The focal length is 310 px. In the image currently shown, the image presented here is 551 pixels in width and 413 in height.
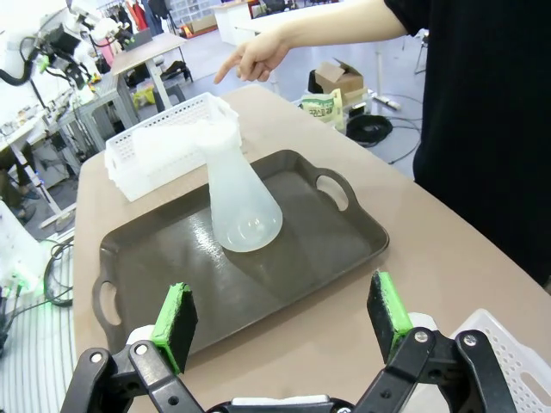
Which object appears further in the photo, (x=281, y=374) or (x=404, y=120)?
(x=404, y=120)

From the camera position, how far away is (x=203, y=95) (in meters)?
0.735

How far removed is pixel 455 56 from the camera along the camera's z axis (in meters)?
0.342

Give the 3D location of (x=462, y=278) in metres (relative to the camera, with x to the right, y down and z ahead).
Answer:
(0.237, 0.083, 0.345)

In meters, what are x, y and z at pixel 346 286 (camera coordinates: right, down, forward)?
(0.087, 0.091, 0.378)

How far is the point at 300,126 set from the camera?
677mm

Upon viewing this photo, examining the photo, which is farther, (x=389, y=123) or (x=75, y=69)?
(x=389, y=123)

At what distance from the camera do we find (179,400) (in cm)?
6.8

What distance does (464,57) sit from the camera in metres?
0.324

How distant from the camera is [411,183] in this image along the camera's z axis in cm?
48.2

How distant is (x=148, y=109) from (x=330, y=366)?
3746 millimetres

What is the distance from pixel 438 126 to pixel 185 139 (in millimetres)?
496

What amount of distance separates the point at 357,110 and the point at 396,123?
12.34 inches

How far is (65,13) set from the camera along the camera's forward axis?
0.424m

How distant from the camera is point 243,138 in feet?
2.236

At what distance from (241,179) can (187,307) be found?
0.267m

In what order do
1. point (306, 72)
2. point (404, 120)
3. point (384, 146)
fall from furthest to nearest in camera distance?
point (306, 72) → point (404, 120) → point (384, 146)

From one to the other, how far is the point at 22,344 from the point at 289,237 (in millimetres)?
721

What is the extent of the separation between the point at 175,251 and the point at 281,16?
6.533ft

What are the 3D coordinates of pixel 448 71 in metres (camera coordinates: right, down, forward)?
(0.247, -0.203, 0.370)

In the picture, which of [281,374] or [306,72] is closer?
[281,374]

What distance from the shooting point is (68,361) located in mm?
506

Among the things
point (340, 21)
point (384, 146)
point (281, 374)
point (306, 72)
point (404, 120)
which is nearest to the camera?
point (281, 374)
